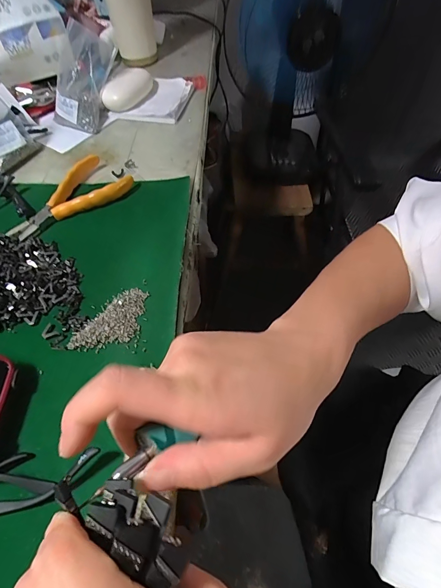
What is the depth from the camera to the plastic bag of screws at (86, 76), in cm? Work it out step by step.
Edge pixels: (93, 32), (72, 127)
Real span across the line of sight ≈ 13.8 cm
Apparent span = √((93 - 72)² + (127 - 32)²) = 97 px
Focal length ≈ 340 px
Distance = focal length × real span / apparent span = 340 × 13.8 / 97 = 48.4 cm
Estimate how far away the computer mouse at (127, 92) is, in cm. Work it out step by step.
Edge pixels: (104, 106), (150, 74)
Real span across the line of sight ≈ 8.7 cm
Apparent span = √((150 - 104)² + (106 - 74)²) = 56 px
Distance = focal length × real span / apparent span = 340 × 8.7 / 56 = 52.8 cm
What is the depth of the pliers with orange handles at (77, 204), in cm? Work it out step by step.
Edge pixels: (6, 233), (133, 178)
Real span across the line of sight ≈ 16.1 cm
Apparent span = √((133 - 6)² + (233 - 178)²) = 138 px
Distance = focal length × real span / apparent span = 340 × 16.1 / 138 = 39.7 cm
